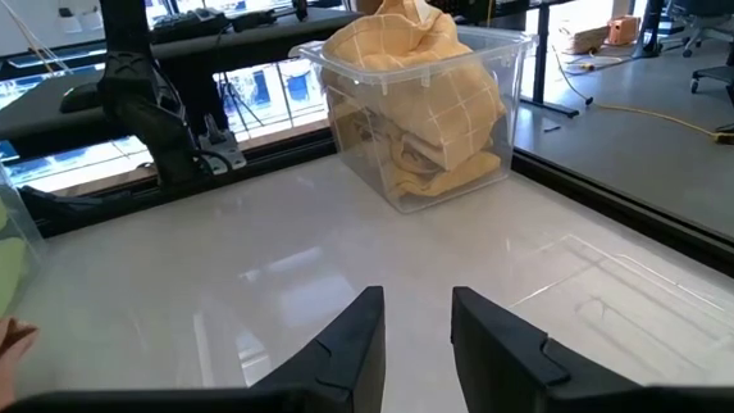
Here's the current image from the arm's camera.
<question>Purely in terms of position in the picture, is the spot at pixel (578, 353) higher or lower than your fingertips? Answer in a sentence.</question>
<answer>The spot at pixel (578, 353) is lower in the picture.</answer>
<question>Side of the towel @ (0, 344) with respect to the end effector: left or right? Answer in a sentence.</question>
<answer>To reach the towel @ (0, 344), the hand has to go left.</answer>
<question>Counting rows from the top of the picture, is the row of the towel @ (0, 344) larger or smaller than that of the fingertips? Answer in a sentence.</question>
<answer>The row number is larger for the towel @ (0, 344).</answer>
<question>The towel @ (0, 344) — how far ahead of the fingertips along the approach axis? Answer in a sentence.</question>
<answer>Along where the gripper points, the separation between its tips and the towel @ (0, 344) is 0.131 metres.</answer>
